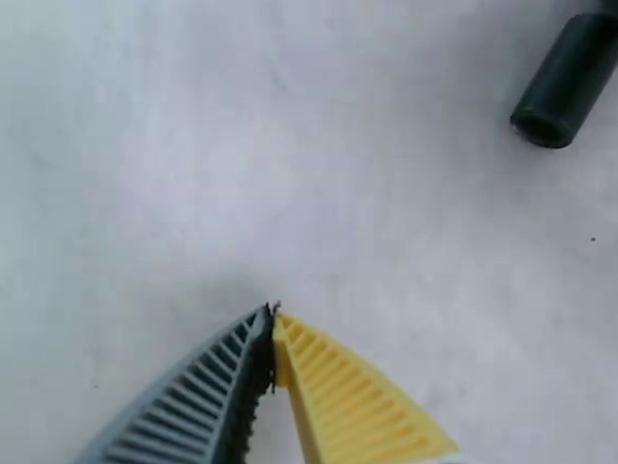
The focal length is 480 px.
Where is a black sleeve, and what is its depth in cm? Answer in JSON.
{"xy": [572, 78], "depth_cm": 13.0}
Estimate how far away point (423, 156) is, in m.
0.145
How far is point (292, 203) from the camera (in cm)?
14.7
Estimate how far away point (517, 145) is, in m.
0.143
